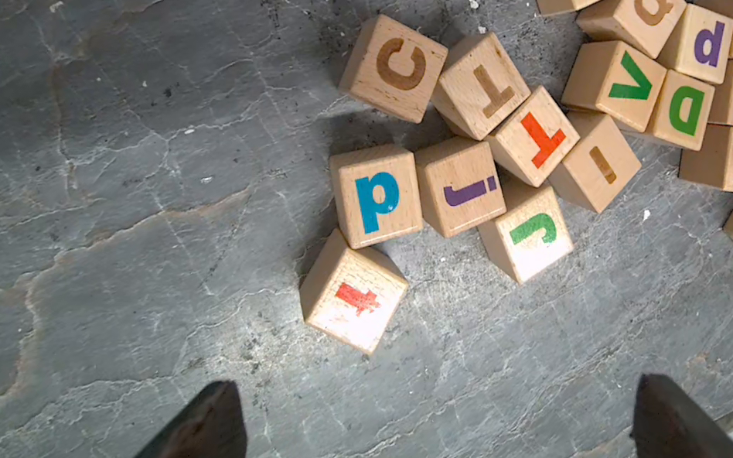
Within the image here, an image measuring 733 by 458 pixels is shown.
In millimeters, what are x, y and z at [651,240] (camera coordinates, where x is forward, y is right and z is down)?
(265, 152, 6)

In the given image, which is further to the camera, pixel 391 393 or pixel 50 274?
pixel 391 393

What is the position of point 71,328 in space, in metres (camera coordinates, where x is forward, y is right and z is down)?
(0.218, -0.106, 0.031)

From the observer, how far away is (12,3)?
187mm

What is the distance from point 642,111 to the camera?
21.3 cm

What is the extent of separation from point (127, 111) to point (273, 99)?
0.169 feet

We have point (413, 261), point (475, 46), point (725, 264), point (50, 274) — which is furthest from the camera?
point (725, 264)

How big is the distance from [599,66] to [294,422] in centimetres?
19.5

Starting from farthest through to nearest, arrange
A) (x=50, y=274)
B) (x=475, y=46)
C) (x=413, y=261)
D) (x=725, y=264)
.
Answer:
(x=725, y=264) → (x=413, y=261) → (x=50, y=274) → (x=475, y=46)

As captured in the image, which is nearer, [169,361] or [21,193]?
[21,193]

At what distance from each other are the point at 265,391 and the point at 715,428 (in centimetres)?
19.0

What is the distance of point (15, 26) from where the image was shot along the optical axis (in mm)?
189

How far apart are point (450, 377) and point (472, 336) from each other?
0.79 inches

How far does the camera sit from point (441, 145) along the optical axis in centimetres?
21.8

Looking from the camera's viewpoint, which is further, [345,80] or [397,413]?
[397,413]

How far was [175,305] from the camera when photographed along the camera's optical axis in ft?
0.732

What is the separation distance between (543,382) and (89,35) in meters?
0.245

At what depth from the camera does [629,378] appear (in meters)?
0.281

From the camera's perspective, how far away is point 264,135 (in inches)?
8.39

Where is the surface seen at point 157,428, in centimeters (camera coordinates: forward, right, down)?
(23.4, -7.9, 6.9)

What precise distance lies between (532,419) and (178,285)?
7.01 inches

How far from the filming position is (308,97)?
21.3 cm

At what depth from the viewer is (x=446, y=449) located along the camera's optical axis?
266 mm
